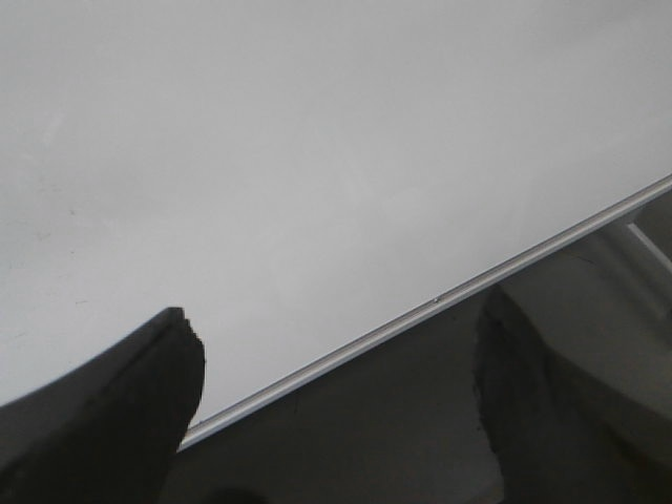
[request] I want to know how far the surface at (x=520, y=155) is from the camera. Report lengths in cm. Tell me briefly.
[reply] From the lens, the surface at (x=520, y=155) is about 45.9 cm away.
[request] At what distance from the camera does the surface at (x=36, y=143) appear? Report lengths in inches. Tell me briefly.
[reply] The depth of the surface at (x=36, y=143) is 12.9 in.
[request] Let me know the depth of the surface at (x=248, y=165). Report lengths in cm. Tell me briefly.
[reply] The surface at (x=248, y=165) sits 38.0 cm from the camera.
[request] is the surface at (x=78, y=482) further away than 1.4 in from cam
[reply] Yes.
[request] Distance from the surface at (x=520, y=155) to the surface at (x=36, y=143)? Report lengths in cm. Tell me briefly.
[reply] The surface at (x=36, y=143) and the surface at (x=520, y=155) are 37.6 cm apart.
